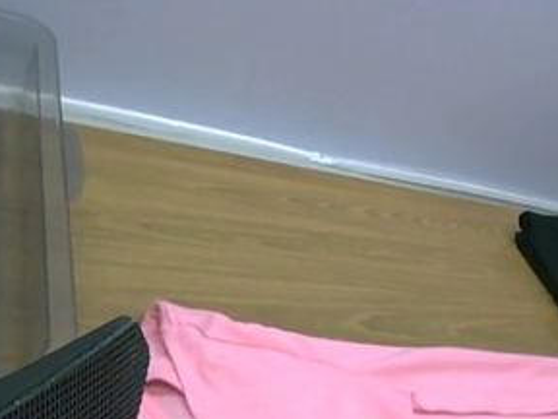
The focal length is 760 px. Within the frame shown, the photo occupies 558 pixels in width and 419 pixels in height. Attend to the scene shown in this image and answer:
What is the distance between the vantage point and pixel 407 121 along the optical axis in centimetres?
92.6

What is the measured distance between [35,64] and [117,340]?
627 mm

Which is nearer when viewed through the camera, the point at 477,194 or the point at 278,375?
the point at 278,375

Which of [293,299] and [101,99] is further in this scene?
[101,99]

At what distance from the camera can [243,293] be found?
684 millimetres

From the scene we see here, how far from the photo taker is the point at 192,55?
2.698ft

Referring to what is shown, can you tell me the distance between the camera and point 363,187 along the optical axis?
897mm

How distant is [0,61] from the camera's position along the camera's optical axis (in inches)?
29.50

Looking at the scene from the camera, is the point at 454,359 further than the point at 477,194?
No

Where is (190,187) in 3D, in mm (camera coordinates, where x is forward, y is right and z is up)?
(777, -86, 22)

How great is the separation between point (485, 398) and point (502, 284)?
0.199m

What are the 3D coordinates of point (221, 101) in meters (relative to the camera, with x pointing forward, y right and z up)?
(0.864, -0.061, 0.119)

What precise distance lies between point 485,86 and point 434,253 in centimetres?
22.5

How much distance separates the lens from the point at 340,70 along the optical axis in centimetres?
86.3

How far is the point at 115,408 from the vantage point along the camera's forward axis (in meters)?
0.137

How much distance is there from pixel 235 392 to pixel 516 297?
0.392 metres

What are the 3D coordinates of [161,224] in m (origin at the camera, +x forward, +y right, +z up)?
(0.717, -0.106, -0.014)

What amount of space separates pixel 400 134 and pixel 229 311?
0.384 m

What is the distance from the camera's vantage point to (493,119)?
0.947 meters

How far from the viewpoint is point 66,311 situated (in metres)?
0.491

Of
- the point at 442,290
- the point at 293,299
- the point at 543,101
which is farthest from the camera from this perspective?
the point at 543,101

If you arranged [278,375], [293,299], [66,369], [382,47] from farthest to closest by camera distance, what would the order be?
[382,47], [293,299], [278,375], [66,369]

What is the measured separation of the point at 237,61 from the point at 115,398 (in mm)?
723
